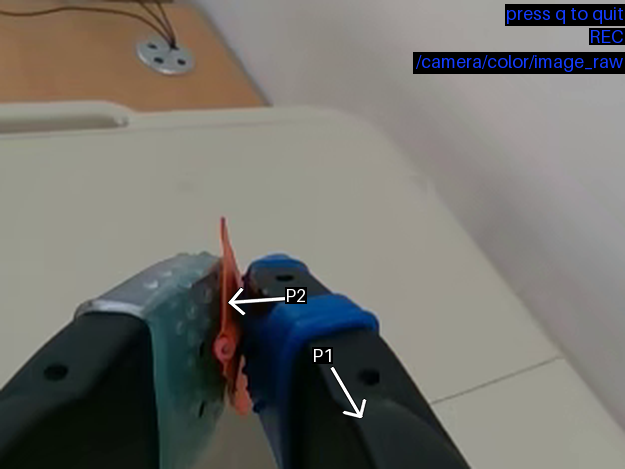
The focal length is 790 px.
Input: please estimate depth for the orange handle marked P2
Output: 5.0 inches
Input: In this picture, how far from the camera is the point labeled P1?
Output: 3.2 inches
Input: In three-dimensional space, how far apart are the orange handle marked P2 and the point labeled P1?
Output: 2.0 inches
